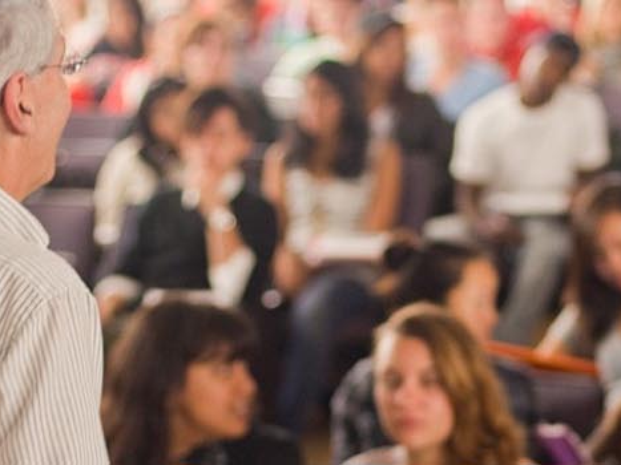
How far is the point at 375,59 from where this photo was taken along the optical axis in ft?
22.8

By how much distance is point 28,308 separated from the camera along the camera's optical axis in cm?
178

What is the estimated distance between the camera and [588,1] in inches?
366

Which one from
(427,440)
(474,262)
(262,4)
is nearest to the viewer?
(427,440)

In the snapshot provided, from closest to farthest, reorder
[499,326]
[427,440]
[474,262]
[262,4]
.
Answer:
[427,440], [474,262], [499,326], [262,4]

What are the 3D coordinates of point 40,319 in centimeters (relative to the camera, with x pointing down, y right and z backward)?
(6, -19, -179)

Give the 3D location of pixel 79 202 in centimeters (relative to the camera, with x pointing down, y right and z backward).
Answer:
(-7, -55, -614)

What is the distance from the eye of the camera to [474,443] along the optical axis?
13.0 ft

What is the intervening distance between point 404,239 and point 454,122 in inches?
77.7

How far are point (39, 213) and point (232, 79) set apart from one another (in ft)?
5.30

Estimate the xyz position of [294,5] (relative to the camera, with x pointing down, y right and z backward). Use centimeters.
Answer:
(-85, -6, -954)

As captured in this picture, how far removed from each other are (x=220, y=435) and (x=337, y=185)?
8.41 ft

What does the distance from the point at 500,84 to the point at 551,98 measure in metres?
0.93

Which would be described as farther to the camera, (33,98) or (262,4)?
(262,4)

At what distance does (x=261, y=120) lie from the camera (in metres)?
7.39

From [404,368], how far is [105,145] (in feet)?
12.9

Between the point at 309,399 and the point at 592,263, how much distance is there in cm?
85

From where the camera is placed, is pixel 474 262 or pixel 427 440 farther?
pixel 474 262

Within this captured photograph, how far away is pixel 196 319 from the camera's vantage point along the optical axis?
4.16 m

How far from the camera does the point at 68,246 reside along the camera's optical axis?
239 inches

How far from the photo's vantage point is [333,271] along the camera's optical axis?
6110mm

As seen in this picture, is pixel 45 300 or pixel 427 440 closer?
pixel 45 300

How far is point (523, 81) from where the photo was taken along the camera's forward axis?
23.0ft
